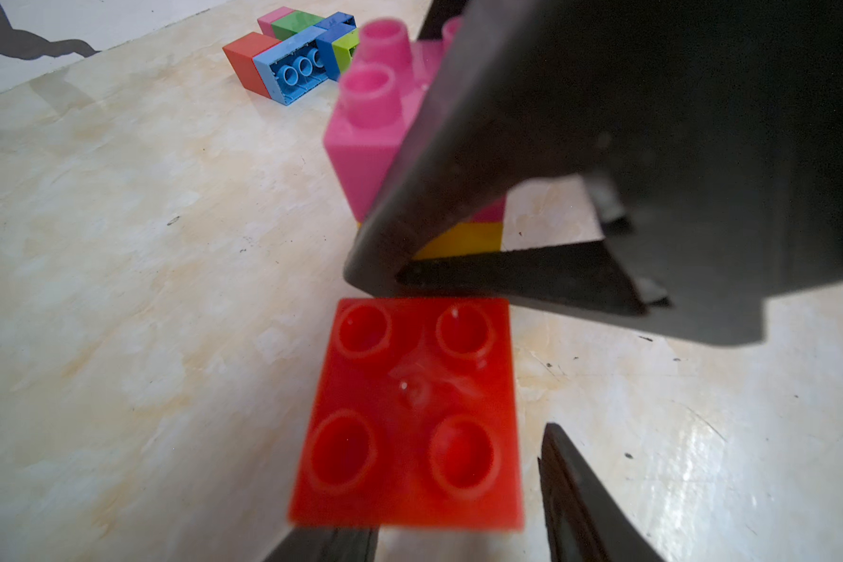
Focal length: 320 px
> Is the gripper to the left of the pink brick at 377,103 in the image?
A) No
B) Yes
A
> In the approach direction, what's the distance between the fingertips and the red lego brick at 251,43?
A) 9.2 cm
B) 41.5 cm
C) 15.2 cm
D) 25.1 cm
D
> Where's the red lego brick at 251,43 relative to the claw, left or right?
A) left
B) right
A
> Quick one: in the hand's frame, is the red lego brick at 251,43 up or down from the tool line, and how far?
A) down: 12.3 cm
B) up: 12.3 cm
B
